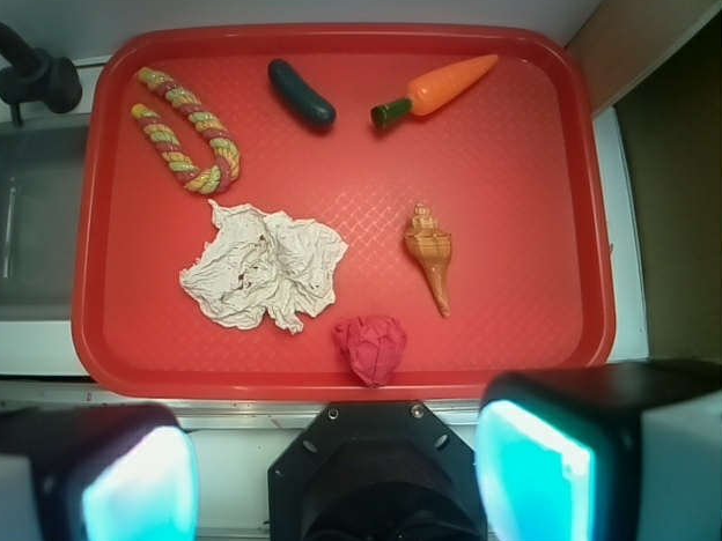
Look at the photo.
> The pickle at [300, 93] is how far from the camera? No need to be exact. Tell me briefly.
I'd say 30 centimetres.
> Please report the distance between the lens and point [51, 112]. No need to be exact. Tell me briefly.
About 31 centimetres.
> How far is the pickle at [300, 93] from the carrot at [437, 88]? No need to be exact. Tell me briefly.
Around 11 centimetres.
